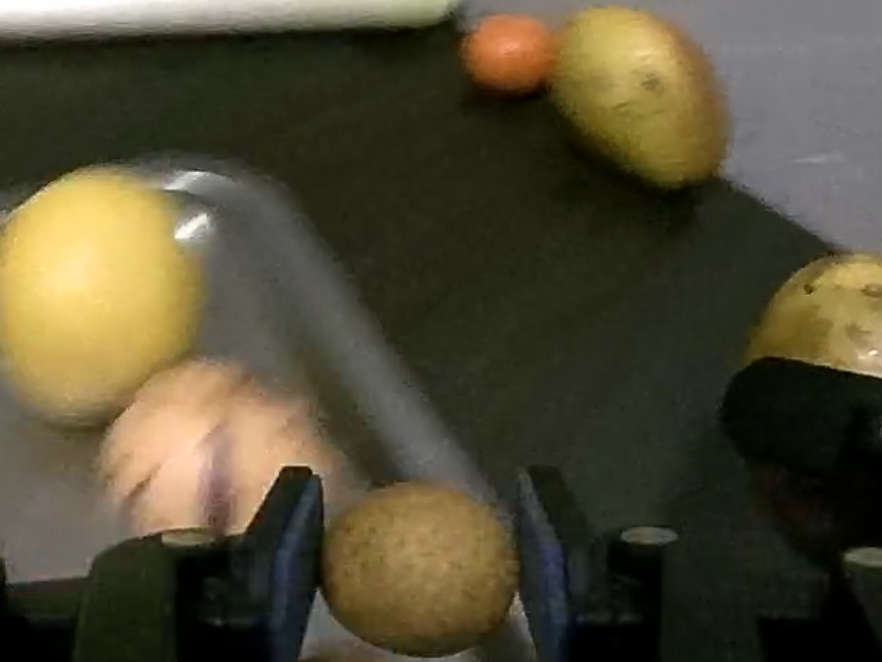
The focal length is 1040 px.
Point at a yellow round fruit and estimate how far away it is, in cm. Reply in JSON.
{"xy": [91, 295], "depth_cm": 22.3}
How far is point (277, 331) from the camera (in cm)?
28.2
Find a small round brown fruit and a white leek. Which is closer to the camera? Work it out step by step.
Small round brown fruit: pixel (419, 567), depth: about 13.6 cm
White leek: pixel (130, 2), depth: about 36.5 cm
Depths: 13.6 < 36.5
Closer to the camera: small round brown fruit
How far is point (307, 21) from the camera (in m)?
0.389
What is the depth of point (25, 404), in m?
0.254
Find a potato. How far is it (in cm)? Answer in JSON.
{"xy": [870, 323], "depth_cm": 18.0}
